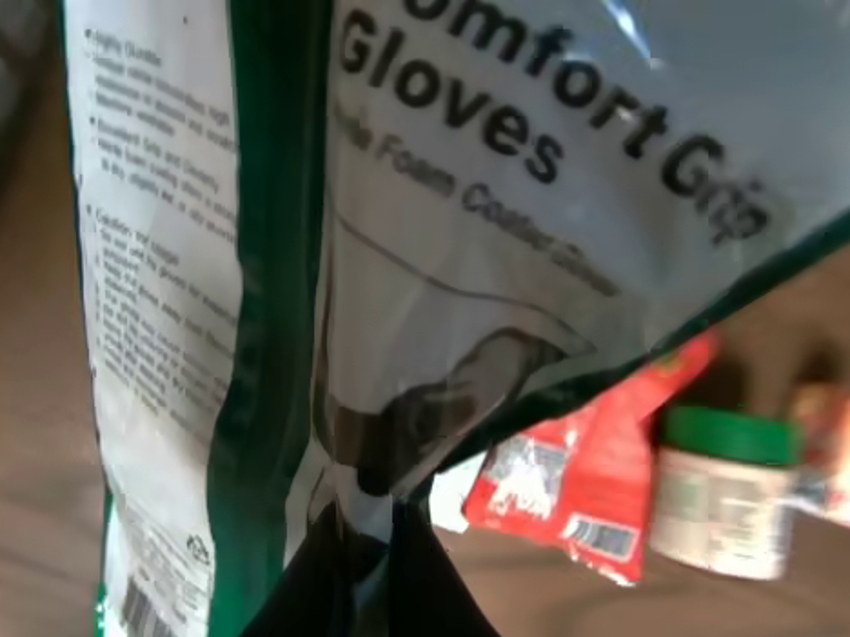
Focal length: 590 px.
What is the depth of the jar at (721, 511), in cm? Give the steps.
True size: about 8.0 cm
Endpoints: (715, 571), (733, 414)
Apparent size = sqrt((733 - 715)^2 + (571 - 414)^2) = 158 px
Distance from the camera = focal length * true size / apparent size = 590 * 8.0 / 158 = 29.9 cm
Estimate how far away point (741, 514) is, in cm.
29.3
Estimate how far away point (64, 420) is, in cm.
32.2
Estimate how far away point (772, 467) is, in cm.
29.5
